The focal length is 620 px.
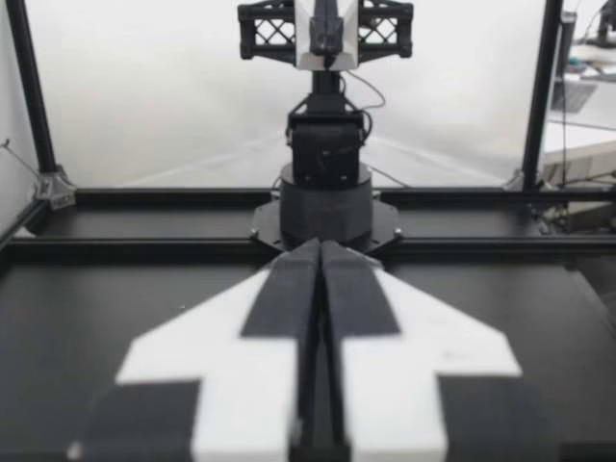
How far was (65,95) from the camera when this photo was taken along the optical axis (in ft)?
3.045

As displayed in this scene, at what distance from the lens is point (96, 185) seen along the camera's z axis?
0.995 meters

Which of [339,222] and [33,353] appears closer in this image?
[33,353]

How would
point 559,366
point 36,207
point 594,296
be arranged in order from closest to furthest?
point 559,366, point 594,296, point 36,207

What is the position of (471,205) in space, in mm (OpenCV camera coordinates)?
(217, -34, 926)

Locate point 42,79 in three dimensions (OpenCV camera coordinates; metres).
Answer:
(-0.422, -0.221, 0.910)

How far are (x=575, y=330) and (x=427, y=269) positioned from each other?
187 mm

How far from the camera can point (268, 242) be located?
76.5cm

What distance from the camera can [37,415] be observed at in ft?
1.765

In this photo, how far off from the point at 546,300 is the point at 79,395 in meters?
0.498

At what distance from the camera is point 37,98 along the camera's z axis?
0.885 meters

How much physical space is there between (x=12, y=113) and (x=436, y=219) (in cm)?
61.2

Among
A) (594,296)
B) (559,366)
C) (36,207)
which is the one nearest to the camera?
(559,366)

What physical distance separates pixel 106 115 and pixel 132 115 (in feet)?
0.128

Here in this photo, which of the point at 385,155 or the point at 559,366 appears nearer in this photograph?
the point at 559,366

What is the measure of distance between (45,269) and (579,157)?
2.933ft

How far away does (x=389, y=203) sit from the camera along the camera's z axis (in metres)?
0.933

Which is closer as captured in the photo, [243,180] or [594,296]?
[594,296]

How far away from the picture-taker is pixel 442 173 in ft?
3.305

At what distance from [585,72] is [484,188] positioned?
0.856 metres

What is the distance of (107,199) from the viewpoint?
0.945 metres

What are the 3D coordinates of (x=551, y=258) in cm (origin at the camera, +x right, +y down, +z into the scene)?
(28.5, 3.9, 78.0)

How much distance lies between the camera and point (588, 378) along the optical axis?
57.7cm
